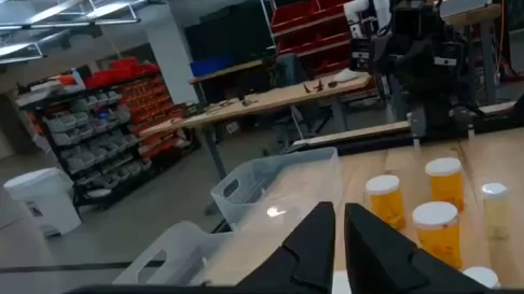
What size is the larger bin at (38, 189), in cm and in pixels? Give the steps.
Actual size ~ 64.4 cm
Opposite edges: (29, 173), (72, 229)
Size in pixels = sqrt((72 - 29)**2 + (229 - 173)**2) = 71 px
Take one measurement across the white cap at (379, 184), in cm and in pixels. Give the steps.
Actual size ~ 4.4 cm
Opposite edges: (366, 184), (398, 184)
Size in pixels = 398 - 366 = 32 px
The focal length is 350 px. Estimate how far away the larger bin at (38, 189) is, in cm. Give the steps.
Depth = focal length * actual size / size in pixels = 350 * 64.4 / 71 = 317.5 cm
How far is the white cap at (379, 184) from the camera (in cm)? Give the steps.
Depth = focal length * actual size / size in pixels = 350 * 4.4 / 32 = 48.1 cm
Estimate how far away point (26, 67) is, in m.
5.275
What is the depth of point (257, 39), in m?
4.563
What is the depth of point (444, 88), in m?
0.687
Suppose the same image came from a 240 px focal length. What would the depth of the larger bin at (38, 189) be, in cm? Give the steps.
Depth = focal length * actual size / size in pixels = 240 * 64.4 / 71 = 217.7 cm
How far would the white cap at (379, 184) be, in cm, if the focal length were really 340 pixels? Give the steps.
Depth = focal length * actual size / size in pixels = 340 * 4.4 / 32 = 46.8 cm
